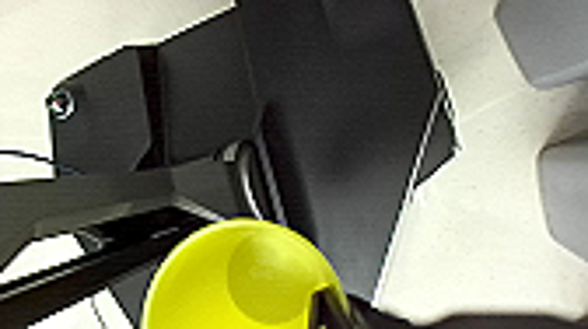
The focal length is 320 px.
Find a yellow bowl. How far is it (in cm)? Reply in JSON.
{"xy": [239, 278], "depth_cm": 18.5}
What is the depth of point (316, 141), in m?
0.42
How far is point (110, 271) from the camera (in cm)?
25.8
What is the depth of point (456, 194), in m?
0.66
